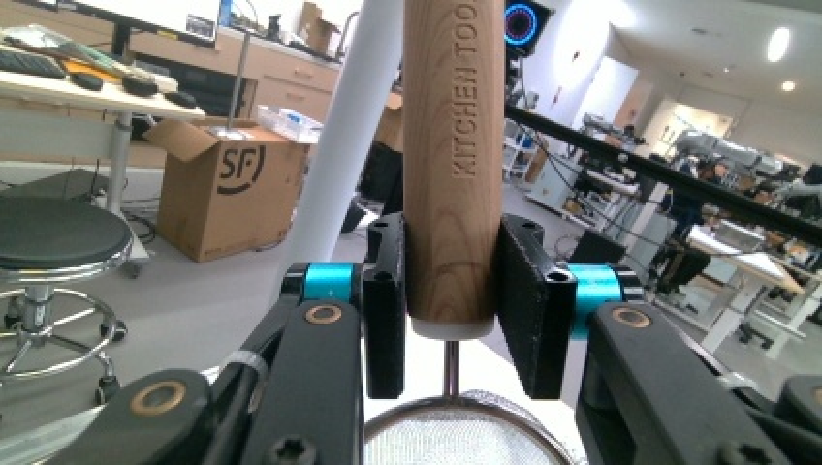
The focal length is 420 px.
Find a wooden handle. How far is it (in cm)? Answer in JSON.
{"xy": [454, 53], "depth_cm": 9.4}
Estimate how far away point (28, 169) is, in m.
1.846
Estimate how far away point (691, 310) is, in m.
3.411
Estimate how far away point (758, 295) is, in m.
2.454
